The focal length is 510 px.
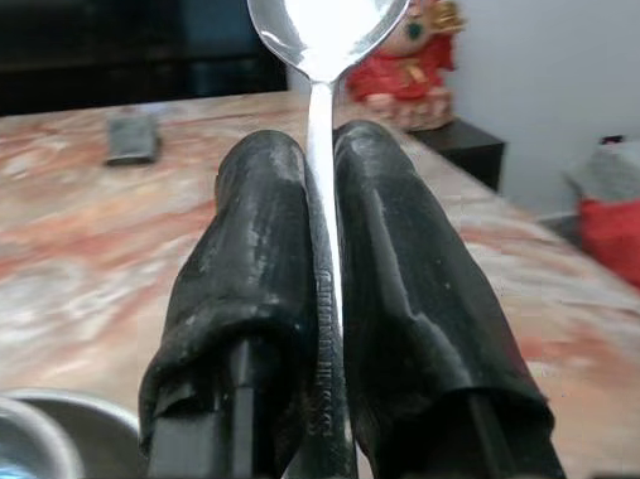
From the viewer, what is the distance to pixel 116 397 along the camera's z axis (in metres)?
0.277

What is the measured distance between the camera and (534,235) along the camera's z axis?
0.437 meters

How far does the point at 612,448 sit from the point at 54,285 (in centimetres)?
36.3

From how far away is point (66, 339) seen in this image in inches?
12.56

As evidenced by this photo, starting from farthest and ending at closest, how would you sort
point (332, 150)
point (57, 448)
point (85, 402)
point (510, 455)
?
1. point (85, 402)
2. point (57, 448)
3. point (332, 150)
4. point (510, 455)

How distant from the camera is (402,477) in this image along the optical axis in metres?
0.074

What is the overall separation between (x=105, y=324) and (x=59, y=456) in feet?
0.512

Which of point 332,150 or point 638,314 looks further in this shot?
point 638,314

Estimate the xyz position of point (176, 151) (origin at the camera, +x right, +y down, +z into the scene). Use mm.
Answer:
(-185, -112, 632)

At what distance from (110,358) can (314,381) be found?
0.894ft

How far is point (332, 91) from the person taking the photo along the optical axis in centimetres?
11.2

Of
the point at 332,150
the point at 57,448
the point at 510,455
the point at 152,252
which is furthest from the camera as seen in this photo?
the point at 152,252

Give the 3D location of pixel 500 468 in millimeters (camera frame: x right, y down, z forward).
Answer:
(22, 28, 64)

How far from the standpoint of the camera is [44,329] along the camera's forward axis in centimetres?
32.7

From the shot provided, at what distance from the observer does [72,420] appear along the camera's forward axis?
0.731 feet

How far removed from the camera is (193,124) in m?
0.751

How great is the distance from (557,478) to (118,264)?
0.382 meters

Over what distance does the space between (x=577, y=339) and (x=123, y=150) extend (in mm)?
504

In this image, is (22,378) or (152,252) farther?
(152,252)

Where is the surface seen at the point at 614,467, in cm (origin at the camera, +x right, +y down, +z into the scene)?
(13.5, 10.4, 24.5)

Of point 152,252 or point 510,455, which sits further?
point 152,252

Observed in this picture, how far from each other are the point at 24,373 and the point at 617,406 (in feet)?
1.076

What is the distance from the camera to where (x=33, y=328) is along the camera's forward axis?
329 mm
